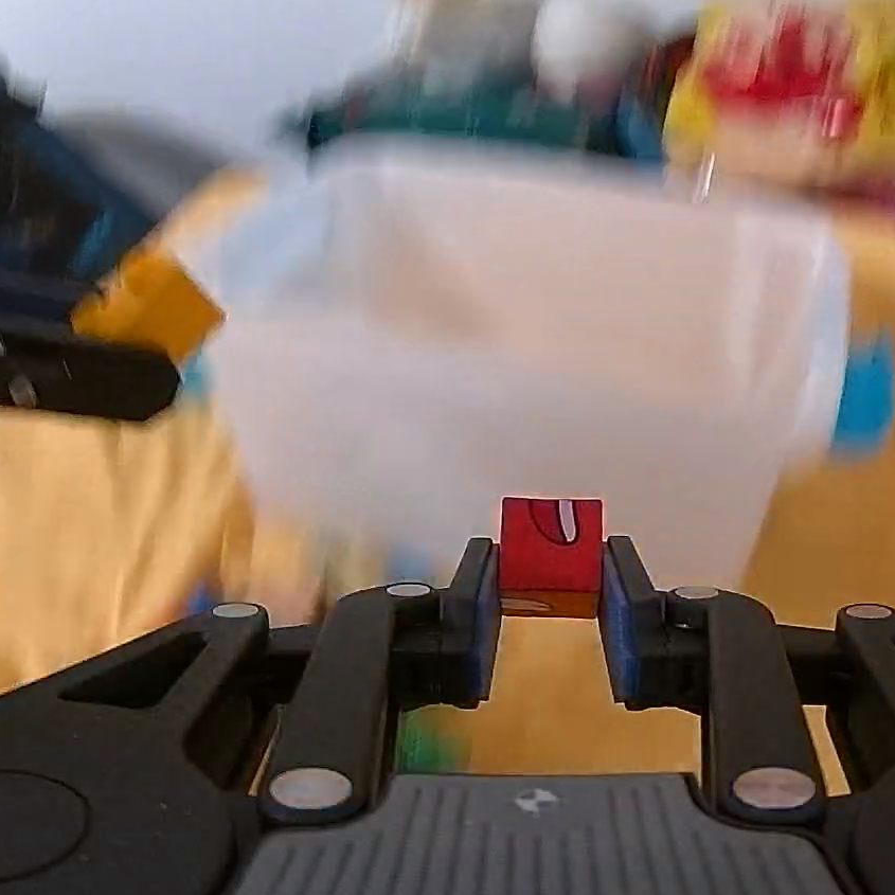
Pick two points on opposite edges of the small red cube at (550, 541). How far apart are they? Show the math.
Physical size: about 2.2 cm
Endpoints: (550, 616), (551, 498)
Apparent size = sqrt((551 - 550)^2 + (616 - 498)^2) = 118 px
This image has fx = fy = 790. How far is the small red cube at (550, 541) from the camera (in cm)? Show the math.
Distance from the camera = focal length * physical size / apparent size = 790 * 2.2 / 118 = 14.7 cm
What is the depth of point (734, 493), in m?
0.259
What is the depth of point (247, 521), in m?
0.369
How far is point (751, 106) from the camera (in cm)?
49.6
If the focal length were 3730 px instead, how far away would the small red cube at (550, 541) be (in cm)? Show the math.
Distance from the camera = focal length * physical size / apparent size = 3730 * 2.2 / 118 = 69.5 cm
